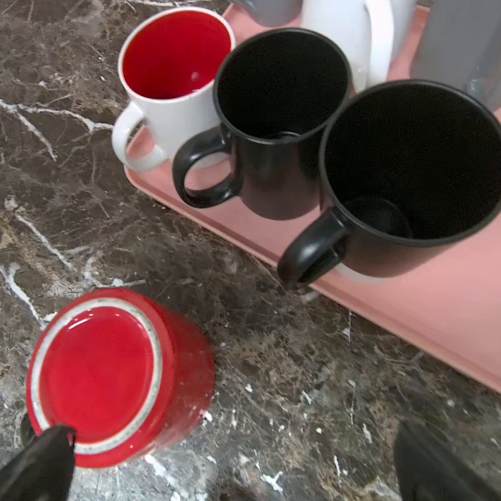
Input: Is the statement 'the red-lined mug seen at (177, 49) is to the right of the gripper, as the camera sees it' true or false?
Output: false
Input: Which direction, as seen by the camera, would carry the red-lined mug seen at (177, 49) toward the black mug seen at (415, 153) rather than away from it: right or left?
Output: right
Input: Suppose the image is cut down the middle and the two halves trade places. Would the black mug seen at (415, 153) then sit in the left-hand half?
Output: yes
